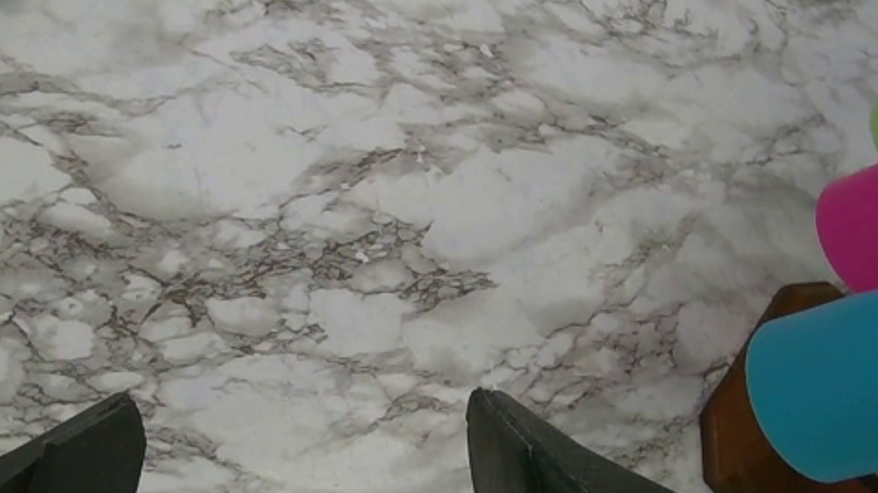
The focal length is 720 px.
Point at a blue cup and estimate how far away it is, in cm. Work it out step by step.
Pixel: (831, 367)
Endpoints: (832, 303), (832, 481)
Apparent size = 481 - 303 = 178 px
Physical size ≈ 8.3 cm
Depth = focal length · physical size / apparent size = 720 · 8.3 / 178 = 33.6 cm
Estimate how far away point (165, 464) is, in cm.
35.7
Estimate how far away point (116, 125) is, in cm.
40.7
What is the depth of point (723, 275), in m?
0.53
